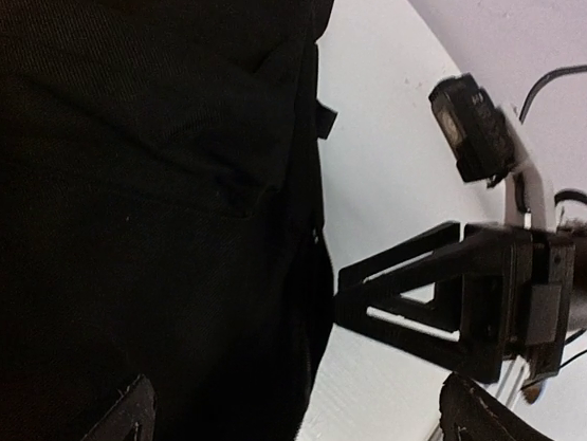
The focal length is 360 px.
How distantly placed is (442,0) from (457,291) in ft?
1.66

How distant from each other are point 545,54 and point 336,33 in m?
0.32

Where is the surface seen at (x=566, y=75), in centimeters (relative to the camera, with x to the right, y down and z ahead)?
(39.9, -21.0, 39.2)

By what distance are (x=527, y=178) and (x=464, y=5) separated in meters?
0.45

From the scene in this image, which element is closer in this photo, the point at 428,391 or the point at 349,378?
the point at 349,378

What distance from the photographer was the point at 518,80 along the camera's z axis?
451 millimetres

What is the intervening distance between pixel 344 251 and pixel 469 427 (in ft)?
0.73

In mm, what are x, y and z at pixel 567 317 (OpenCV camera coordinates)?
(113, 41, 115)

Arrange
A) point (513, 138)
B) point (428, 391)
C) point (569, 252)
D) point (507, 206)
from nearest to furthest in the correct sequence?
point (569, 252) → point (513, 138) → point (507, 206) → point (428, 391)

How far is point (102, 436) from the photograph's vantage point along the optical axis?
2.49 inches

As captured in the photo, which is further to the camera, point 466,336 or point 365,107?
point 365,107

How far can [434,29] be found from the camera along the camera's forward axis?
0.50m

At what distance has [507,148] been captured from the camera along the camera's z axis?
0.15m

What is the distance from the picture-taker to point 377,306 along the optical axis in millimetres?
172

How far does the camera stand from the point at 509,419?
6.4 cm

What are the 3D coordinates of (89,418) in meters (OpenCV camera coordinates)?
(-0.047, 0.046, 0.065)

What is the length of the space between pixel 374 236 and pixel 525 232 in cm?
18.4

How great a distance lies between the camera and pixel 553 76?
40.7 centimetres

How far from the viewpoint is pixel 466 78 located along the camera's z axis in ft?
0.51

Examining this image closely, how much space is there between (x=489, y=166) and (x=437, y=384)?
0.25 meters

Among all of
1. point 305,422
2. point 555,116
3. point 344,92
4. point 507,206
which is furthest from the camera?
point 555,116

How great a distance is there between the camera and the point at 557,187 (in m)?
0.49

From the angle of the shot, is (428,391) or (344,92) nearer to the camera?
(428,391)
